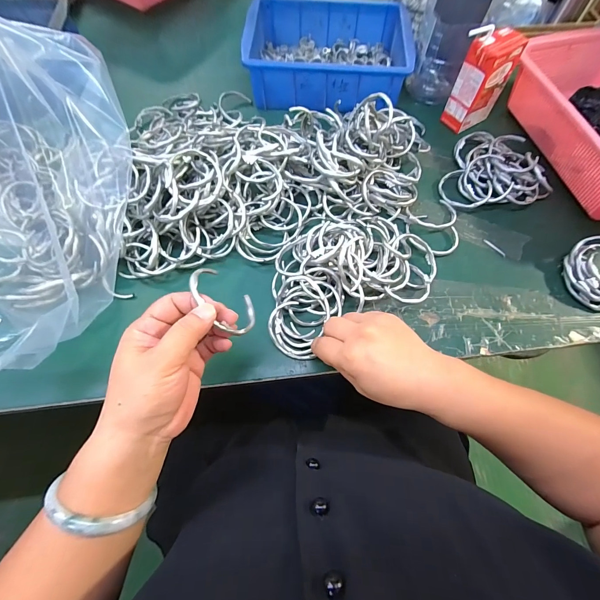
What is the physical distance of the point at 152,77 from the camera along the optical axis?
0.519m

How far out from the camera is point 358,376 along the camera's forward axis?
0.249 metres

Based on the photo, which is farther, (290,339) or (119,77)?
(119,77)

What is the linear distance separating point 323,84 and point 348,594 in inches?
21.28

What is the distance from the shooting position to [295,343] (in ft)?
1.080

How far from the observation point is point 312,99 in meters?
0.457

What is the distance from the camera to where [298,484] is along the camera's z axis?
0.683 ft

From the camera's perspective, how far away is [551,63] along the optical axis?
17.01 inches

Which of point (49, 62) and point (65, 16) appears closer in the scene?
point (49, 62)

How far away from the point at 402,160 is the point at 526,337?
28.4 cm

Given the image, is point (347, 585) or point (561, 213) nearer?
point (347, 585)

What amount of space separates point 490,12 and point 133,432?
2.549 feet

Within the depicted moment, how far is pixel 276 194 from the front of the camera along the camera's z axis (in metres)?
0.349

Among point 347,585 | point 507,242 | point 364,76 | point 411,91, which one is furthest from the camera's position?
point 411,91

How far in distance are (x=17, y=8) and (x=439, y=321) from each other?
2.552 feet

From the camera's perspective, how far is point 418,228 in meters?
0.390

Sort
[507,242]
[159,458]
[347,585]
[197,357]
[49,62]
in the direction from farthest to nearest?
1. [507,242]
2. [49,62]
3. [197,357]
4. [159,458]
5. [347,585]

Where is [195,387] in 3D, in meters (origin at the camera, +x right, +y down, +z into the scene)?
(-0.086, 0.073, 0.256)

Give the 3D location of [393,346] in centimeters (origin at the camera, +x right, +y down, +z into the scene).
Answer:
(7.7, 3.8, 24.6)

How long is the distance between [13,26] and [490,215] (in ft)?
1.767

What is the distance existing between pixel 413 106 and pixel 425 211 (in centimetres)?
21.3

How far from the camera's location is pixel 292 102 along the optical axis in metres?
0.462

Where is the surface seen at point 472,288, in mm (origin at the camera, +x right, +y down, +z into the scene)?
(207, -13, 355)
